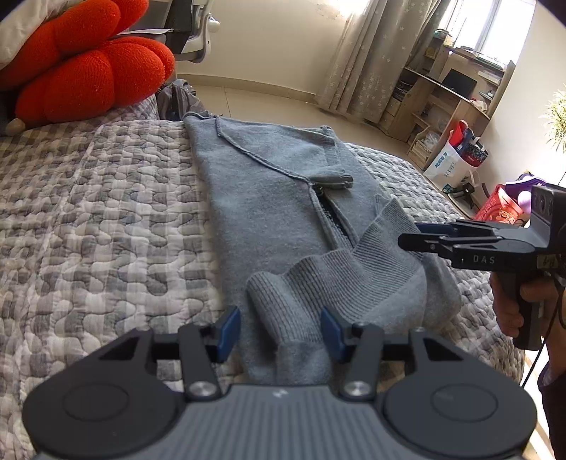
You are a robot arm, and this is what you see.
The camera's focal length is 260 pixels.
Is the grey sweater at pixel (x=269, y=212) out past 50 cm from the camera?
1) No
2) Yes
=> 1) No
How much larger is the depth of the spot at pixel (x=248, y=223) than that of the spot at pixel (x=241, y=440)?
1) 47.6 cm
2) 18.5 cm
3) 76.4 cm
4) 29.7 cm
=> 2) 18.5 cm
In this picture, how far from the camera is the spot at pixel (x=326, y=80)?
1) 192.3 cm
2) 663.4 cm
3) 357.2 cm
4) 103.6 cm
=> 1) 192.3 cm
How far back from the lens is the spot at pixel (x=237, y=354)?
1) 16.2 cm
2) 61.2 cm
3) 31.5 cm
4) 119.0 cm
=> 1) 16.2 cm
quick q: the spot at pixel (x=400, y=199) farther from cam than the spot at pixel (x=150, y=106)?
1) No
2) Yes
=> 1) No
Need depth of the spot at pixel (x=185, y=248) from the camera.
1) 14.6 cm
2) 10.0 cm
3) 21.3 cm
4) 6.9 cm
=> 3) 21.3 cm
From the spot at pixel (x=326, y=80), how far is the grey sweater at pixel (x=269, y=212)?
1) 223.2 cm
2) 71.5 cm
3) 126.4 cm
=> 1) 223.2 cm
